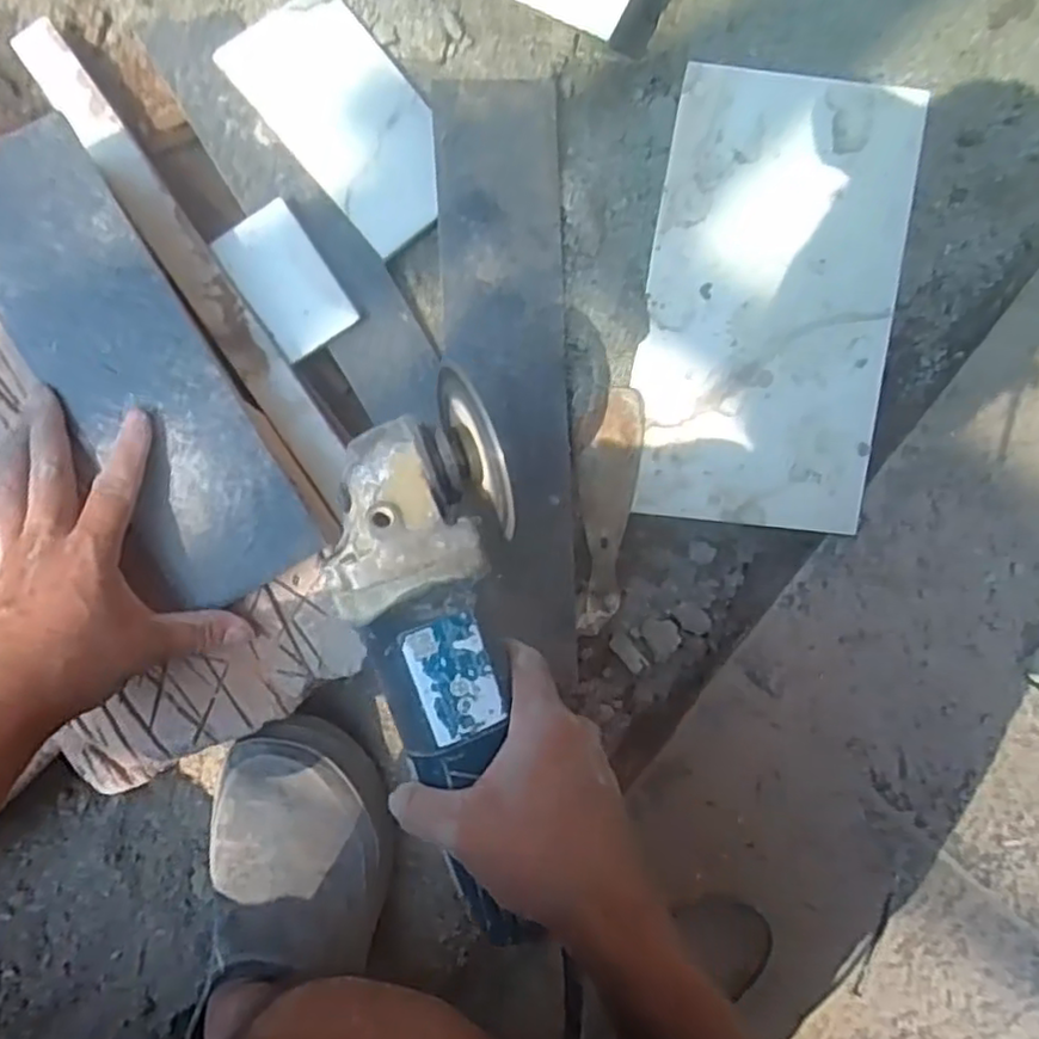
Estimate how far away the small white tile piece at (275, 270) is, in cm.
49.3
